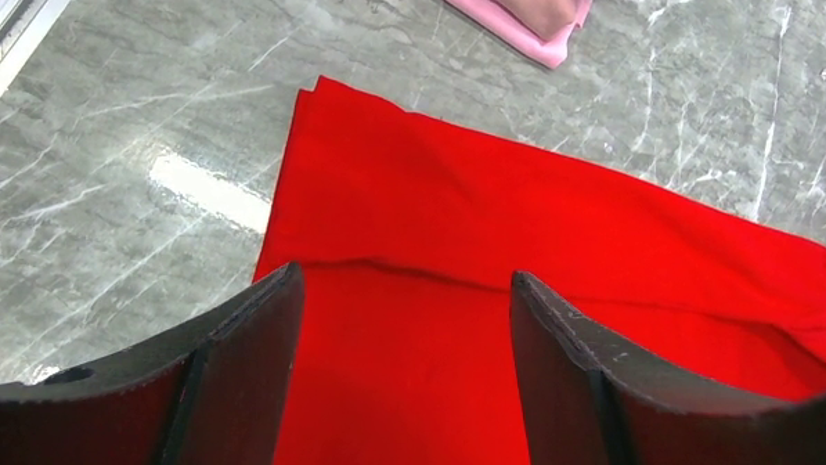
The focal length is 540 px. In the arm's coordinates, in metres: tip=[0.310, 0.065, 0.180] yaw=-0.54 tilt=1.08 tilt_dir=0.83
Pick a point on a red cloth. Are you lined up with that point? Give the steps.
Red cloth: at (408, 213)
Going straight down, the gripper lands at: (311, 291)
Gap right in the image ≈ 0.056 m
Gap up in the image ≈ 0.047 m
Image right, in the arm's axes = (cos(yaw), sin(yaw)) = (cos(-0.54), sin(-0.54)) = (0.858, -0.514)
Image up, in the arm's axes = (-sin(yaw), cos(yaw)) = (0.514, 0.858)
Move = gap right · image right + gap up · image up = 0.056 · (0.858, -0.514) + 0.047 · (0.514, 0.858) = (0.072, 0.012) m
Target = tip + move = (0.310, 0.065) + (0.072, 0.012) = (0.382, 0.077) m
Distance to move = √(0.072² + 0.012²) = 0.073 m
Lined up (within 0.02 m)? 0.073 ≥ 0.02, so no
